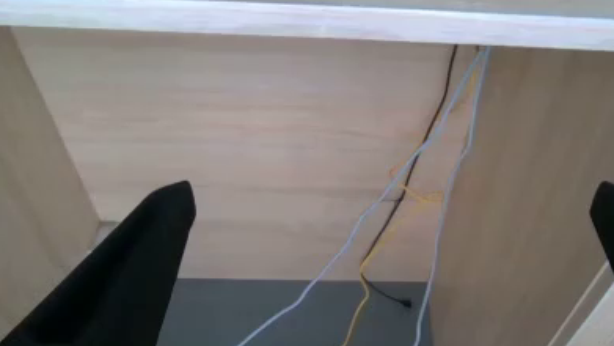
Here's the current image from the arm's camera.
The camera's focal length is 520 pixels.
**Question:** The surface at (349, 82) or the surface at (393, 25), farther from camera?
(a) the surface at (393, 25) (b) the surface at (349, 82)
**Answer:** (b) the surface at (349, 82)

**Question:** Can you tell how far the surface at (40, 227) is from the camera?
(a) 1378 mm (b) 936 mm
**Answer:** (b) 936 mm

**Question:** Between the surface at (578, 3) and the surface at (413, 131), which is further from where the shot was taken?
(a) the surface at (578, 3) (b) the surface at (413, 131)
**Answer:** (b) the surface at (413, 131)

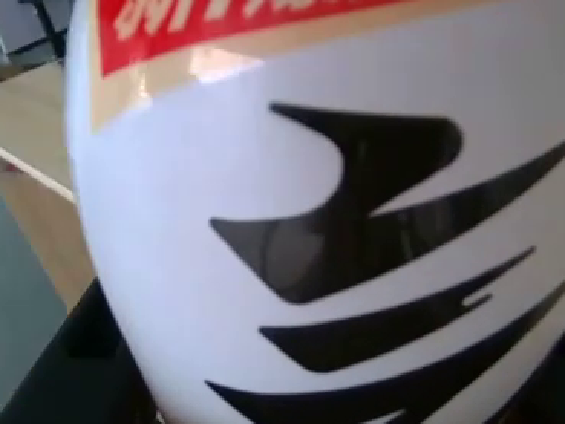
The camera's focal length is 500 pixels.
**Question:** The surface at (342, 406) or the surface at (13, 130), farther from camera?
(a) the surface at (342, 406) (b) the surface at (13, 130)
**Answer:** (b) the surface at (13, 130)

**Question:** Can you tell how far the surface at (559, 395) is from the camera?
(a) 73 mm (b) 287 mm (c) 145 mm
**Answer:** (a) 73 mm

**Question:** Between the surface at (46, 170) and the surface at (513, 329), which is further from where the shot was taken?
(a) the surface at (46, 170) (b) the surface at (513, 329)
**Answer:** (a) the surface at (46, 170)

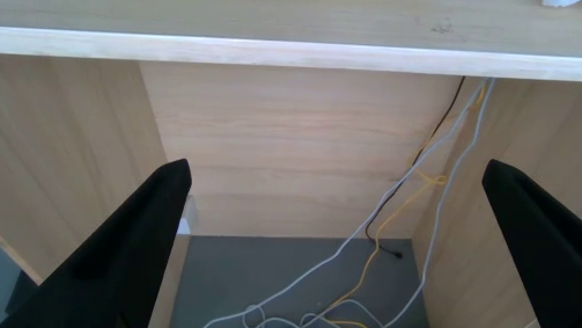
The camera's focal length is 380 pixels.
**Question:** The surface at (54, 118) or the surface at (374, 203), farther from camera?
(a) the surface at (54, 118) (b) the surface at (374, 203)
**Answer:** (b) the surface at (374, 203)

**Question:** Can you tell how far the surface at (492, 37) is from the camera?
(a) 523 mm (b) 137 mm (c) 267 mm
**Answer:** (c) 267 mm

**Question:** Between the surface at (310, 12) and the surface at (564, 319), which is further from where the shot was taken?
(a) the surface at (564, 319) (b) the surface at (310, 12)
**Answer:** (b) the surface at (310, 12)

